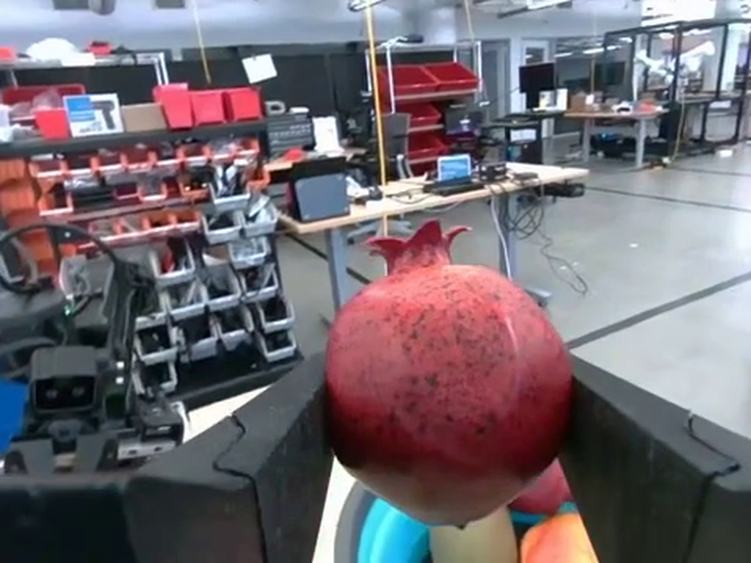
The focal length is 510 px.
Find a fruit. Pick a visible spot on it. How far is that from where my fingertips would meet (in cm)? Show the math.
Where the fingertips would meet: at (438, 373), depth: about 10.9 cm
Fruit: at (447, 369), depth: about 8.4 cm
Forward = object depth - fingertip depth = 8.4 - 10.9 = -2.5 cm
Right of the fingertips: about -0.1 cm
Down from the fingertips: about -0.5 cm
Distance = sqrt(forward^2 + right^2 + down^2) = sqrt((-2.5)^2 + (-0.1)^2 + (-0.5)^2) = 2.6 cm
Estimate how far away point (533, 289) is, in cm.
332.7
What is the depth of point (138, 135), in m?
1.93
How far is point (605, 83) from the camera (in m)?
6.21
